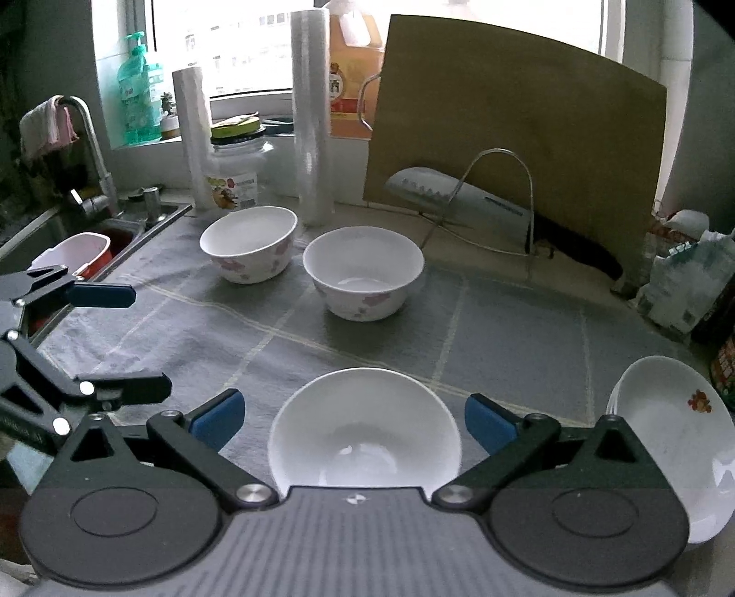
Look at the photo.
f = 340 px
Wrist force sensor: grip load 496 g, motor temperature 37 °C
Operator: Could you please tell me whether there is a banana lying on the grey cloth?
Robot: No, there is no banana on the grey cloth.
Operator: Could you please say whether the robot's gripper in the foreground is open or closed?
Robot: It is open.
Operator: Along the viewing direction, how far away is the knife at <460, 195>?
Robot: 35.0 centimetres
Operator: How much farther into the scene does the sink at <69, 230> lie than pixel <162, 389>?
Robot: 45.4 centimetres
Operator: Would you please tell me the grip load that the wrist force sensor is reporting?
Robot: The reported grip load is 496 g.
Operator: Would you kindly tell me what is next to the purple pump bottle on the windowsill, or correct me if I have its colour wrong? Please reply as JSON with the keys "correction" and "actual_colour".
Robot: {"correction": "The pump bottle on the windowsill is not purple.", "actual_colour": "green"}
